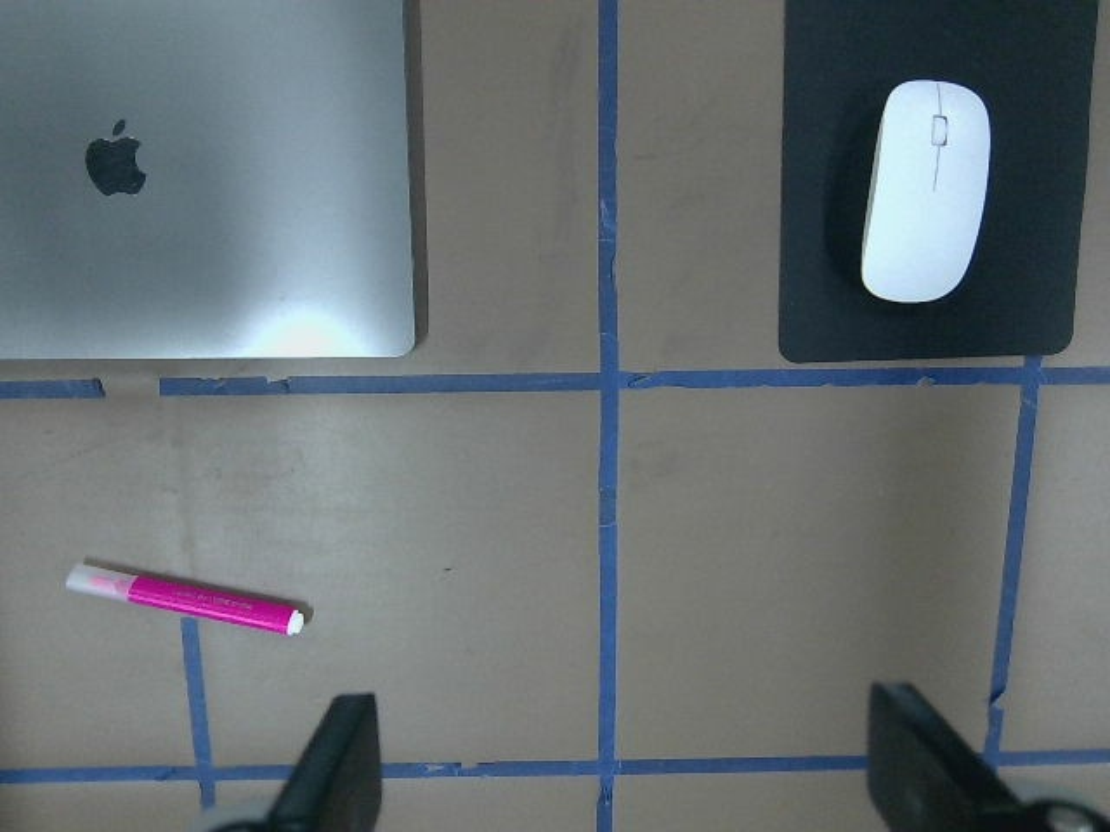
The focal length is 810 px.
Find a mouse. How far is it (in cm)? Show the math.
Position in the image: (927, 193)
Opposite edges: (912, 303), (942, 81)
Apparent size = √((942 − 912)² + (303 − 81)²) = 224 px
True size ≈ 11.3 cm
Depth = focal length × true size ÷ apparent size = 810 × 11.3 ÷ 224 = 40.9 cm
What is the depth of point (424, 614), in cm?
47.8
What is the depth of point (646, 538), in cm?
47.0
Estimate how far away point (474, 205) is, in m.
0.432
